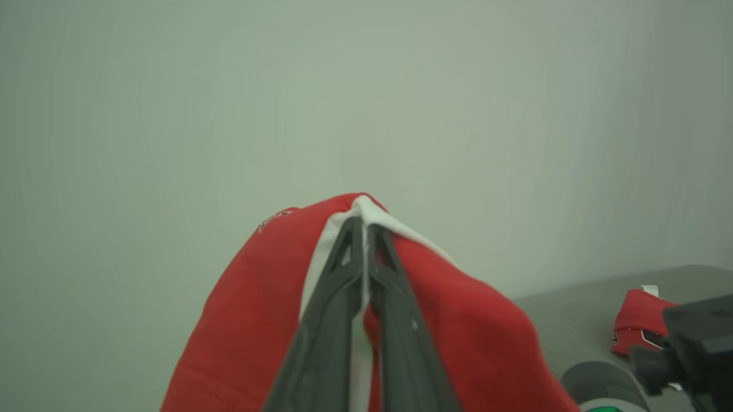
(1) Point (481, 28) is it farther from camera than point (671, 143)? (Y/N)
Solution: N
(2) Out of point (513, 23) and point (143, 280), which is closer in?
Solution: point (143, 280)
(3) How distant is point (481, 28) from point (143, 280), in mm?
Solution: 677
